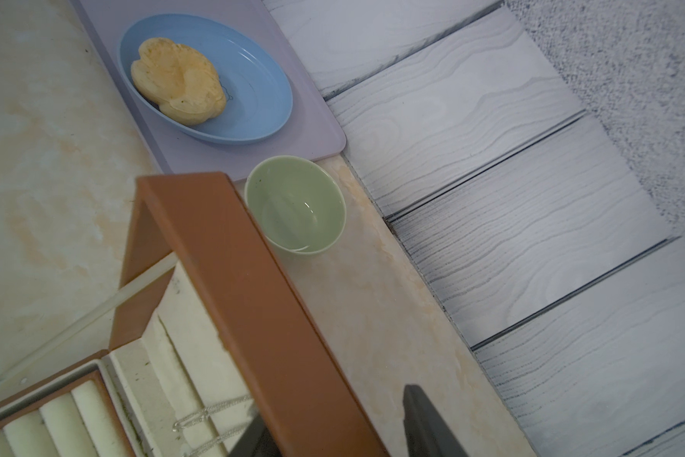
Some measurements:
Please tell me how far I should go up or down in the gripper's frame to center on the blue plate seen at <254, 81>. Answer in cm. up by 11.8 cm
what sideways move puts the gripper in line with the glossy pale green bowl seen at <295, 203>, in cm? left by 6.2 cm
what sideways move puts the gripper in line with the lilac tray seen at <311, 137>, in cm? left by 5.4 cm
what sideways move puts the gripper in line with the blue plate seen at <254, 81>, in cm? left by 13.6 cm
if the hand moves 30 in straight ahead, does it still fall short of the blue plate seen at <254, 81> no
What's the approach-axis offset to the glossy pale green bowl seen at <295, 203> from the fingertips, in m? 0.239 m
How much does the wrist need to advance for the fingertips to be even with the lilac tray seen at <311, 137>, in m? 0.355 m
